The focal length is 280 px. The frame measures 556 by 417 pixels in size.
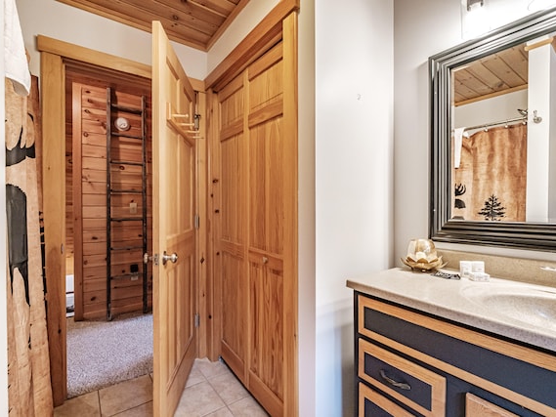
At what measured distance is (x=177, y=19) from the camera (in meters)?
1.85

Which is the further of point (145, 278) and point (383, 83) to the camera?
point (145, 278)

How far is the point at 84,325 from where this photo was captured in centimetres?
279

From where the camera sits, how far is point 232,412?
161 cm

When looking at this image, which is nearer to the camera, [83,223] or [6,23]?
[6,23]

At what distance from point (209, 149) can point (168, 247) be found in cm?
92

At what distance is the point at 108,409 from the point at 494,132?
2499 mm

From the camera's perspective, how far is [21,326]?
115 centimetres

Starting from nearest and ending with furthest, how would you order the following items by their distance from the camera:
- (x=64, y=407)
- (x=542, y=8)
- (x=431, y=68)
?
(x=542, y=8), (x=431, y=68), (x=64, y=407)

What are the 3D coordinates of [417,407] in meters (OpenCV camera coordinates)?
(0.44, 0.63, 0.89)

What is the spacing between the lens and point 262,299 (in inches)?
64.3

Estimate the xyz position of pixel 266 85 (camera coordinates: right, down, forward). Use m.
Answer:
(-0.07, -0.70, 1.58)

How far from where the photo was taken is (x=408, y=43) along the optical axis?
4.88ft

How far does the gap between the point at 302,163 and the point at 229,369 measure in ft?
5.35

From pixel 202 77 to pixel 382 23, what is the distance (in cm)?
133

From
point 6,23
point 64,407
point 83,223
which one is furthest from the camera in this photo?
point 83,223

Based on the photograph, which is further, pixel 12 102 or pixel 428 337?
pixel 12 102

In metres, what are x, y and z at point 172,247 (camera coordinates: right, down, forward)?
(-0.58, 0.21, 1.53)

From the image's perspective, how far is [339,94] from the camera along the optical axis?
1.31m

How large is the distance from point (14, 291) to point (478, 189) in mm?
1993

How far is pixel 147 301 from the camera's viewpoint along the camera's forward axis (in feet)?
10.3

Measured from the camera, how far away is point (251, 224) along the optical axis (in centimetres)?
172

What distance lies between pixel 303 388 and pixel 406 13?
6.44 feet
